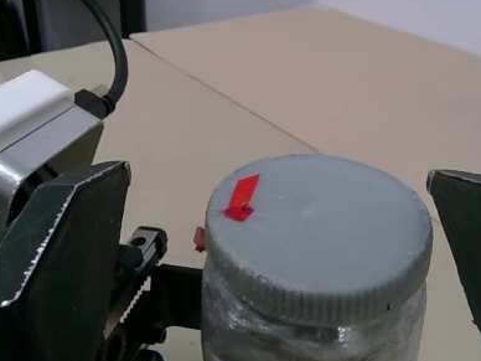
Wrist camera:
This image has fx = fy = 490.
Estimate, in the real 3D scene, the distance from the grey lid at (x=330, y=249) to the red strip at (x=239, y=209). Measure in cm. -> 2 centimetres.
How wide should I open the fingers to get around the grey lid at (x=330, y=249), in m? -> 0.04 metres.
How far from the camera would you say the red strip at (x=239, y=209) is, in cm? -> 10 centimetres.
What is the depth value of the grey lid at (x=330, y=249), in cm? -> 9 centimetres.
